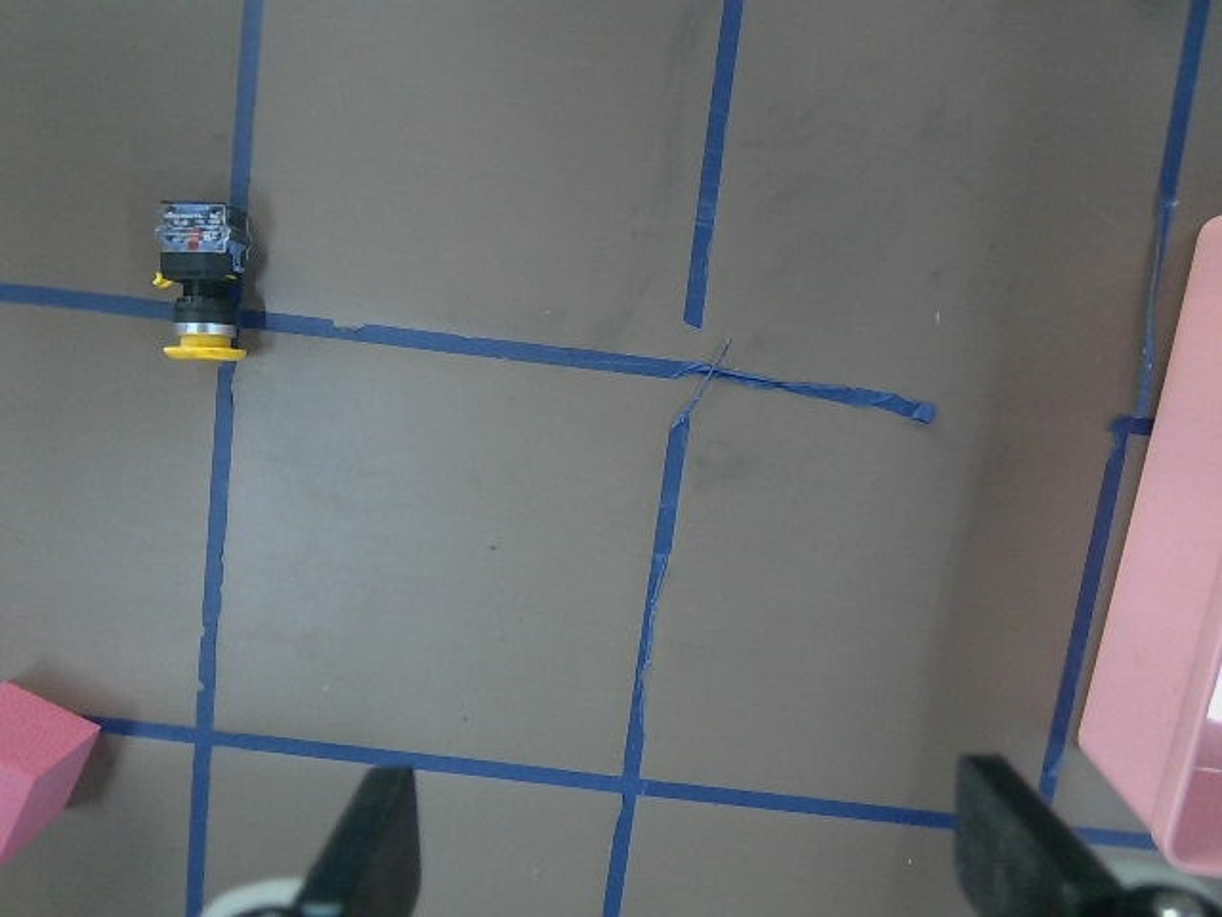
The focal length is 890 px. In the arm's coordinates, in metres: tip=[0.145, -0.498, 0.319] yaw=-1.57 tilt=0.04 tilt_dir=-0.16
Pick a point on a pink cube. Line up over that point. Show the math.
Pink cube: pixel (44, 740)
Where the gripper would land: (639, 528)
Offset right in the picture ~ -0.317 m
Offset up in the picture ~ -0.103 m
Picture right, in the arm's axes = (cos(yaw), sin(yaw)) = (cos(-1.57), sin(-1.57)) = (0.001, -1.000)
Picture up, in the arm's axes = (-sin(yaw), cos(yaw)) = (1.000, 0.001)
Move = offset right * picture right + offset up * picture up = -0.317 * (0.001, -1.000) + (-0.103) * (1.000, 0.001) = (-0.103, 0.317) m
Goal = tip + move = (0.145, -0.498) + (-0.103, 0.317) = (0.042, -0.181) m
Distance to move = sqrt((-0.103)**2 + 0.317**2) = 0.333 m
Lined up before moving (within 0.02 m)? 0.333 >= 0.02, so no
